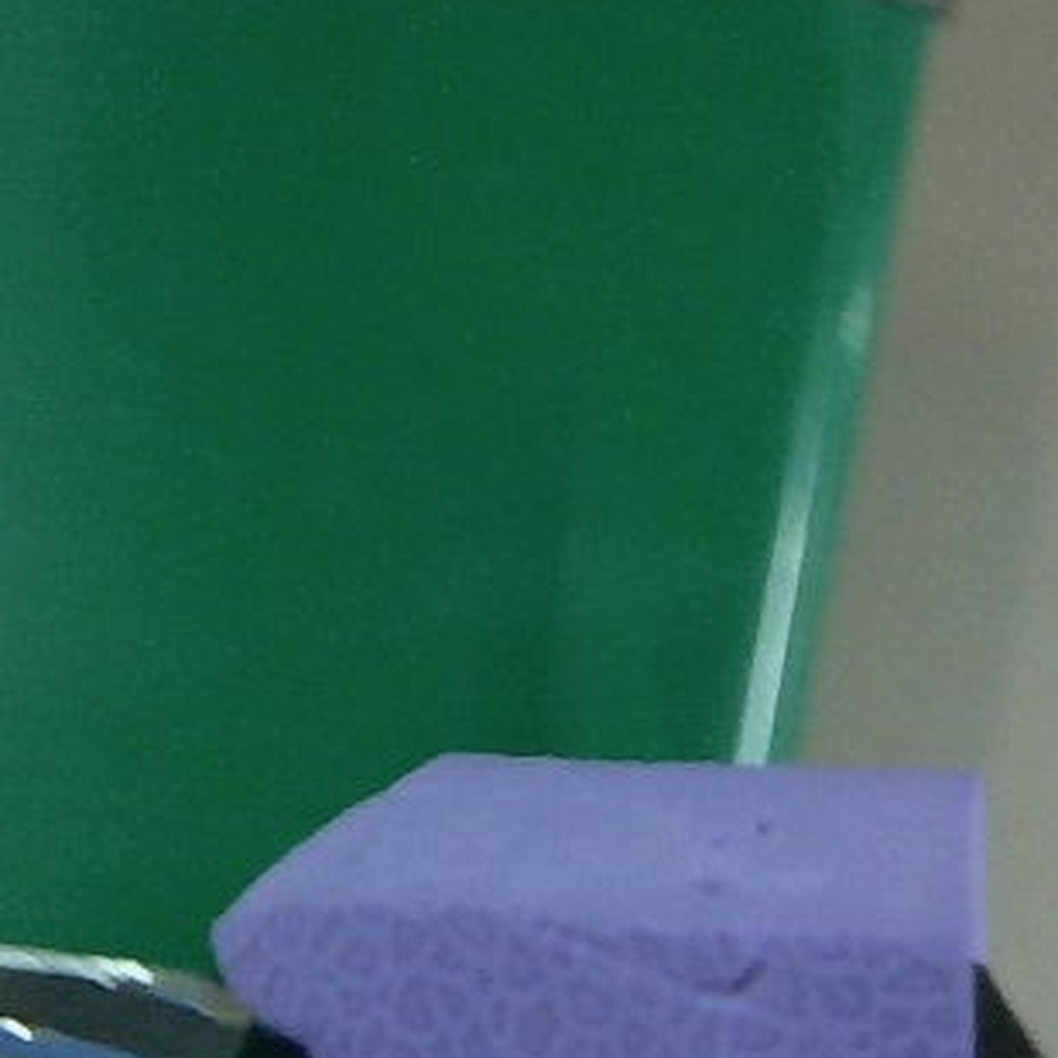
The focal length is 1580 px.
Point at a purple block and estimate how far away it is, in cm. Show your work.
Position in the image: (631, 1022)
Endpoints: (268, 1027), (1001, 1027)
Size in the image = 1001 - 268 = 733 px
True size ≈ 6.4 cm
Depth = focal length · true size / size in the image = 1580 · 6.4 / 733 = 13.8 cm
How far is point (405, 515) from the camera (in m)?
0.221
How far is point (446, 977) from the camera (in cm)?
13.9
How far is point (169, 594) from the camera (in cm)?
22.1
